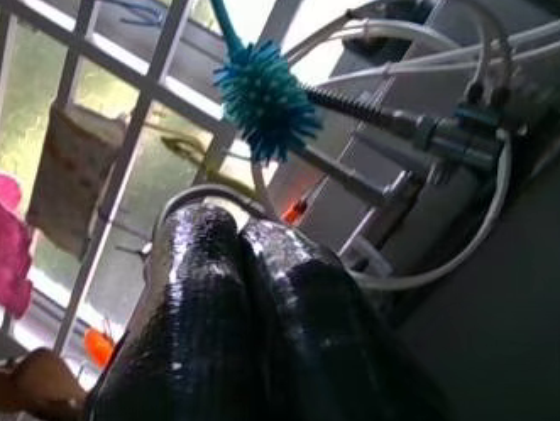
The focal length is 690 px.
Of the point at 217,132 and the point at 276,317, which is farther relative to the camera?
the point at 217,132

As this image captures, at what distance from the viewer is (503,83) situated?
450 mm

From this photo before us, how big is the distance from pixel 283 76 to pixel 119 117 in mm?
399

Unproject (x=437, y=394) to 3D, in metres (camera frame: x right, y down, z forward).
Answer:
(0.015, 0.018, 0.066)

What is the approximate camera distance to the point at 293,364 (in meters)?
0.06

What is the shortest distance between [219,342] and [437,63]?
0.52m

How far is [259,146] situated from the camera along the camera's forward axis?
49.7 centimetres

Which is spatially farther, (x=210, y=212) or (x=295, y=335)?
(x=210, y=212)

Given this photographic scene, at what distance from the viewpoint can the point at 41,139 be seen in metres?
0.92

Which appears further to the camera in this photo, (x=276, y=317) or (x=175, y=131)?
(x=175, y=131)

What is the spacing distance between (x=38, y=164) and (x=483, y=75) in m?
0.63

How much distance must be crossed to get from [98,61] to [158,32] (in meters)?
0.08

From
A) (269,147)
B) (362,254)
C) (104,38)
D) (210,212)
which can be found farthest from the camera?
(104,38)

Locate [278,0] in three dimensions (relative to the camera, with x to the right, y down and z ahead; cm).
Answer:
(-0.3, -20.7, 65.9)

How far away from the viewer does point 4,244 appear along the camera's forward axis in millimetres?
989

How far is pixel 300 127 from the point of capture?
0.49 meters

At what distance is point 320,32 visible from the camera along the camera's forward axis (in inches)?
20.02

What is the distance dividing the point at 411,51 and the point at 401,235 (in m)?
0.18

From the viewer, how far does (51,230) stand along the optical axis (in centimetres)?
93.9

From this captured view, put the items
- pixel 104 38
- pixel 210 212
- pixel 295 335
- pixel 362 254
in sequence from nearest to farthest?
1. pixel 295 335
2. pixel 210 212
3. pixel 362 254
4. pixel 104 38

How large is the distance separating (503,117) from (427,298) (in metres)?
0.26

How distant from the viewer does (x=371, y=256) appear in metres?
0.63

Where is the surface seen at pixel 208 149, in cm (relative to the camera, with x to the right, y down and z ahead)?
(-8.6, -7.2, 78.4)
